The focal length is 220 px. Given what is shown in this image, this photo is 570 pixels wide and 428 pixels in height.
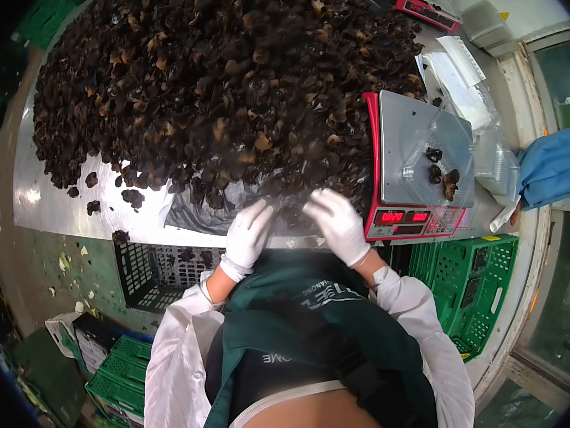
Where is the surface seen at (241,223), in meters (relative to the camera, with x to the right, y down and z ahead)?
(-0.078, 0.017, 0.389)

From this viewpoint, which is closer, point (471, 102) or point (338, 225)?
point (338, 225)

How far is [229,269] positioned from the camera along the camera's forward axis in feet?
1.316

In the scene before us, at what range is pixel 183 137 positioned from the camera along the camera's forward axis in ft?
1.231

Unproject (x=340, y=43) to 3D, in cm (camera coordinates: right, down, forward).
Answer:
(9.8, -31.7, 30.7)

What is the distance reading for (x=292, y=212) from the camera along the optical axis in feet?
1.482

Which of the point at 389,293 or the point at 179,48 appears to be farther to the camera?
the point at 389,293

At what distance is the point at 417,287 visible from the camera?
1.095 ft

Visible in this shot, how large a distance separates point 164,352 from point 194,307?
0.114 metres

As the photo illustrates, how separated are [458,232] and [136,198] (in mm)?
859

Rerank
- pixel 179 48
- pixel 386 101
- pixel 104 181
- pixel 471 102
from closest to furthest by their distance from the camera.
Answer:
1. pixel 179 48
2. pixel 386 101
3. pixel 104 181
4. pixel 471 102

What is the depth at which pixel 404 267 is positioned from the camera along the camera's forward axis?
84.1 cm

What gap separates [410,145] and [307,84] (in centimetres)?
22.7

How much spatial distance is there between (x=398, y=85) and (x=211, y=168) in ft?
1.538

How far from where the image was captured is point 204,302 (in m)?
0.360

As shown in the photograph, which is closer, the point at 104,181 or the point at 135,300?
the point at 104,181

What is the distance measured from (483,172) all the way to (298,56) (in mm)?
567

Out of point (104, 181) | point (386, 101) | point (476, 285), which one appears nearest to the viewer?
point (386, 101)

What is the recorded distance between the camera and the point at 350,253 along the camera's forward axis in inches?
14.72

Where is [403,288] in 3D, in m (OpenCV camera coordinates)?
(0.212, 0.136, 0.337)

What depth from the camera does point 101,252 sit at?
1.160 metres

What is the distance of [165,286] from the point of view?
92.9 cm

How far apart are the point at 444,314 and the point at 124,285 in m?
1.231
